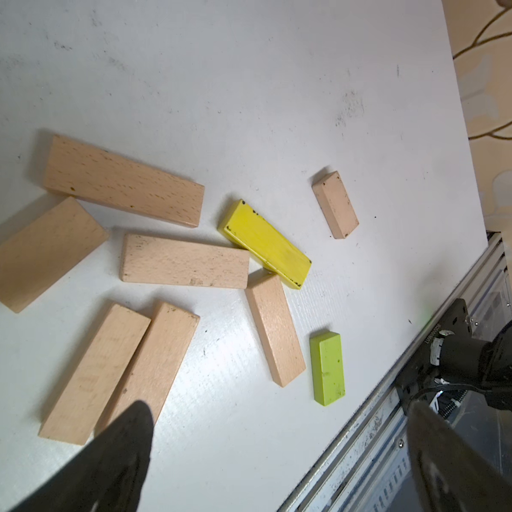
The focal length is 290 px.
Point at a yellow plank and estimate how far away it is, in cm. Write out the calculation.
Position in the image: (243, 226)
Edges: (257, 257), (278, 232)
Span in pixels = √((278 - 257)² + (257 - 232)²) = 33 px
Actual span ≈ 2.7 cm
Depth = focal length × actual span / span in pixels = 290 × 2.7 / 33 = 23.7 cm
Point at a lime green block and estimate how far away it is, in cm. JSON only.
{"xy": [325, 345], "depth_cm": 27.4}
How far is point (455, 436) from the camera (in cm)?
7.6
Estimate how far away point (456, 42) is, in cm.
49.1
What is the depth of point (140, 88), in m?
0.195
